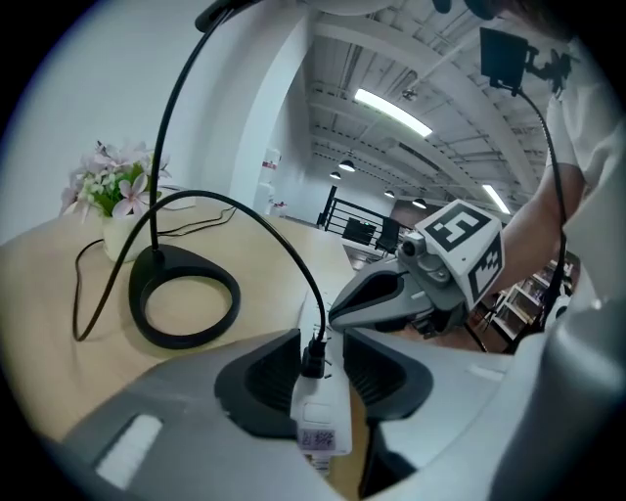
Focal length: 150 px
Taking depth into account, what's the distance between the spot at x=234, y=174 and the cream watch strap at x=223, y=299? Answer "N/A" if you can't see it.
N/A
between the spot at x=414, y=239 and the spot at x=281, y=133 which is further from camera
The spot at x=281, y=133
